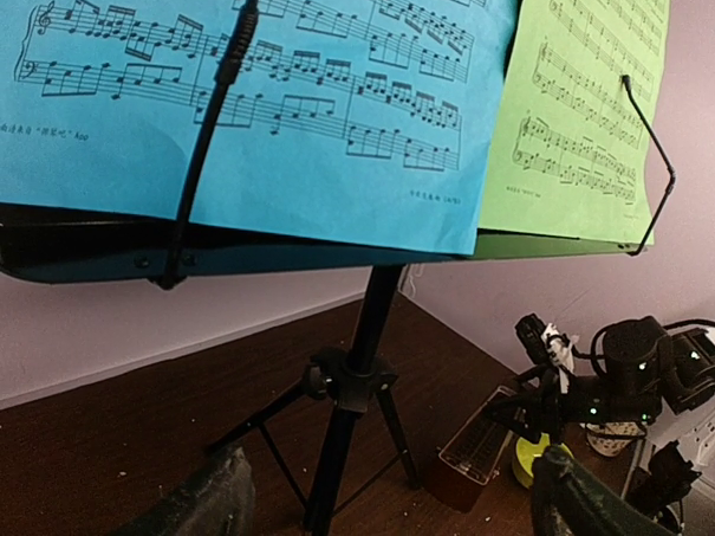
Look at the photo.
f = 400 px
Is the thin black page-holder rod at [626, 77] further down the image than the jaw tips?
No.
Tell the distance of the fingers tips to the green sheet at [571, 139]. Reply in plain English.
Straight-line range from the fingertips to the green sheet at [571, 139]: 0.212 metres.
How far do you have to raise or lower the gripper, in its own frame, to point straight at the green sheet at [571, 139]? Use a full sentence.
The gripper's vertical error to the green sheet at [571, 139], expressed in its own frame, is 0.066 metres up.
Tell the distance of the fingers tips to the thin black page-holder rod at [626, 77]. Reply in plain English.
Straight-line range from the fingertips to the thin black page-holder rod at [626, 77]: 0.289 metres.
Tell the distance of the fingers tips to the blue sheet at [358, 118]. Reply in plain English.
Straight-line range from the fingertips to the blue sheet at [358, 118]: 0.115 metres.
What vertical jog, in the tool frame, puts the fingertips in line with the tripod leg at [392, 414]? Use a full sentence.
The gripper's vertical error to the tripod leg at [392, 414], expressed in its own frame, is 0.188 metres down.
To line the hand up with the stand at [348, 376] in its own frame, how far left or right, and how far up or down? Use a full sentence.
In the gripper's own frame, pointing the fingers straight at the stand at [348, 376] calls for a shift of 0.032 metres left and 0.103 metres down.
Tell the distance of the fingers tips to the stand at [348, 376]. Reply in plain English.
Straight-line range from the fingertips to the stand at [348, 376]: 0.192 metres.
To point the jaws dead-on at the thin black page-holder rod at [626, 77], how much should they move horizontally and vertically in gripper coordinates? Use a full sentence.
The sideways and vertical offset from the gripper's axis to the thin black page-holder rod at [626, 77] is 0.169 metres right and 0.114 metres up.
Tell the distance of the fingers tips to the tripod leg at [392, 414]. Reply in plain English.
Straight-line range from the fingertips to the tripod leg at [392, 414]: 0.277 metres.
